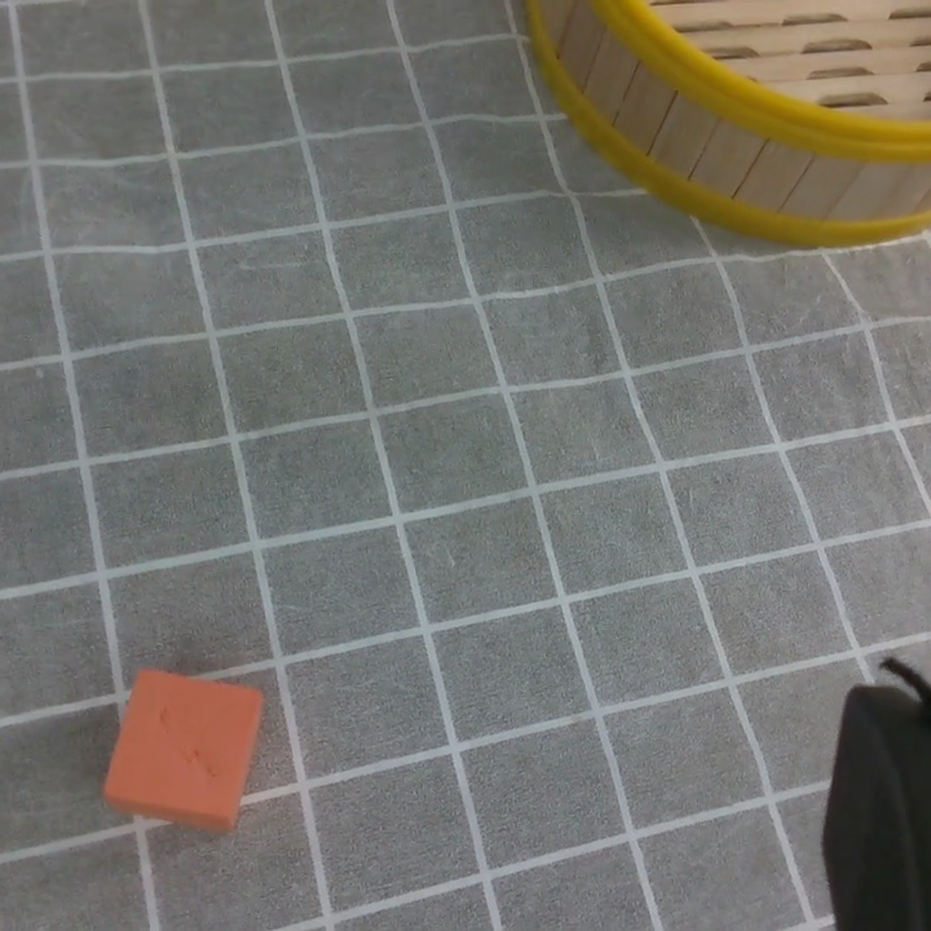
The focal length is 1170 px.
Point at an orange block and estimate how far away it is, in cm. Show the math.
Pixel: (182, 750)
Endpoints: (166, 820), (201, 680)
Size in pixels = √((201 - 166)² + (820 - 680)²) = 144 px
True size ≈ 3.8 cm
Depth = focal length · true size / size in pixels = 1170 · 3.8 / 144 = 30.9 cm
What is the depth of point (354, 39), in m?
0.474
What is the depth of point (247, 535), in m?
0.382
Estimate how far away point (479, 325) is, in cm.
43.0
